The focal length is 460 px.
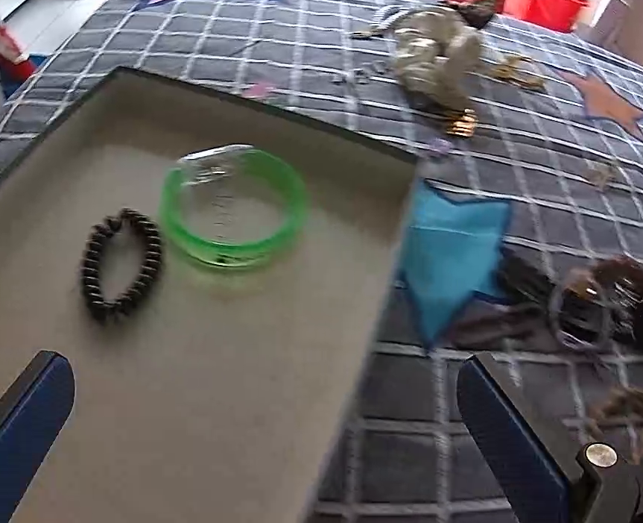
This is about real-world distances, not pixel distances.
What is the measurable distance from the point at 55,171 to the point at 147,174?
2.27 inches

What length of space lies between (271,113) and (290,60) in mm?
121

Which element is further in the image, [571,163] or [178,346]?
[571,163]

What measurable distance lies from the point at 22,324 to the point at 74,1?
6.064ft

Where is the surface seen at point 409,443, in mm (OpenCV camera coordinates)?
(42, 84, 199)

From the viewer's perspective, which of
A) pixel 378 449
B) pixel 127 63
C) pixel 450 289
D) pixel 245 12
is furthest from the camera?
pixel 245 12

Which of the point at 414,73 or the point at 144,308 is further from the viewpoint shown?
the point at 414,73

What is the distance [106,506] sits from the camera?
0.515 ft

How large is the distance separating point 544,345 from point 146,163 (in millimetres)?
259

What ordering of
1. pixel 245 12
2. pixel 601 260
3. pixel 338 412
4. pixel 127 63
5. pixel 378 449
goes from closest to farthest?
1. pixel 338 412
2. pixel 378 449
3. pixel 601 260
4. pixel 127 63
5. pixel 245 12

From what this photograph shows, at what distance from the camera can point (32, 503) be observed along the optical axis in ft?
0.487

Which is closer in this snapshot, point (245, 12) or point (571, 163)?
point (571, 163)

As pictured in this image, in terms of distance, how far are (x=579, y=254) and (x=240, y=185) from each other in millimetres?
231

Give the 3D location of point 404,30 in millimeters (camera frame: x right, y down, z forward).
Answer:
(78, -200, 364)

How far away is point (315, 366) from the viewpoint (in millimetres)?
211

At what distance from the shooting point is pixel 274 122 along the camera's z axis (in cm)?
26.8

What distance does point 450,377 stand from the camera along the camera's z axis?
0.724 feet

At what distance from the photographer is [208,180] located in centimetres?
26.1

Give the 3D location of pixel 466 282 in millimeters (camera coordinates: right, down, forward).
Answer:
(83, 13, 254)

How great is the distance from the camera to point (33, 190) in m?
0.225

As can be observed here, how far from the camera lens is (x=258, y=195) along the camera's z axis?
0.261 metres

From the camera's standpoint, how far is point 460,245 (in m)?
0.269

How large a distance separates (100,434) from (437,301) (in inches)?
7.11
